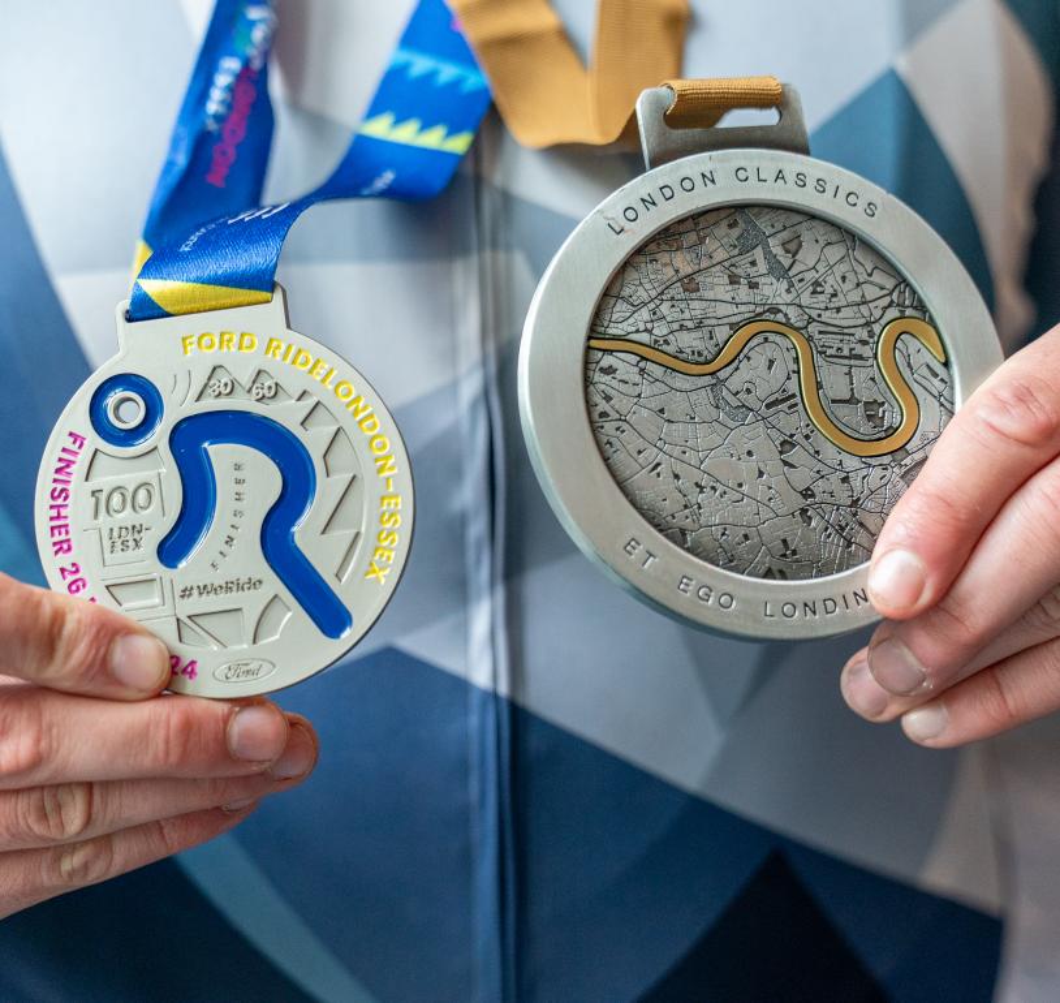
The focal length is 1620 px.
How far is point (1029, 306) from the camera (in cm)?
35.5
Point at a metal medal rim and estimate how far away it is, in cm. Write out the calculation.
Location: (569, 405)
Edge pixels: (585, 550), (850, 175)
Size in pixels = √((850 - 585)² + (550 - 175)²) = 459 px
Physical size ≈ 8.5 cm
Depth = focal length · physical size / size in pixels = 1620 · 8.5 / 459 = 30.0 cm
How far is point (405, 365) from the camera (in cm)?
34.0
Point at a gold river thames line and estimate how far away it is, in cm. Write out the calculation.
Location: (810, 374)
Edge pixels: (589, 340), (912, 390)
Size in pixels = √((912 - 589)² + (390 - 340)²) = 327 px
Physical size ≈ 6.2 cm
Depth = focal length · physical size / size in pixels = 1620 · 6.2 / 327 = 30.7 cm
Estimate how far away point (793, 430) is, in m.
0.30
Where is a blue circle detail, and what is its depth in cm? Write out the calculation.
Location: (115, 391)
Edge pixels: (103, 440), (147, 379)
Size in pixels = √((147 - 103)² + (440 - 379)²) = 75 px
Physical size ≈ 1.4 cm
Depth = focal length · physical size / size in pixels = 1620 · 1.4 / 75 = 30.2 cm
